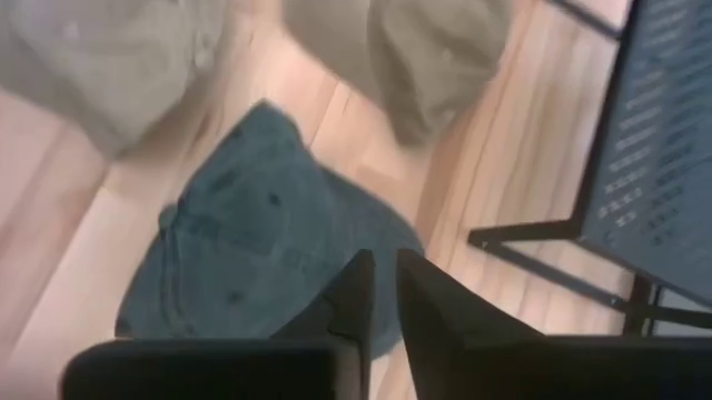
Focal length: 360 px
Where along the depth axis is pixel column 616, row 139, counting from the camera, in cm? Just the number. 23.8
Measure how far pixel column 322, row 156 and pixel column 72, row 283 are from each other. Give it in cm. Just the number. 22.0
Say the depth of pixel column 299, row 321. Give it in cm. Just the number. 6.3
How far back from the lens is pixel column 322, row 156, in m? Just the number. 0.329
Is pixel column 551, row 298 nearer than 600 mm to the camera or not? yes
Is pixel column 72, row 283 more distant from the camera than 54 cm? no
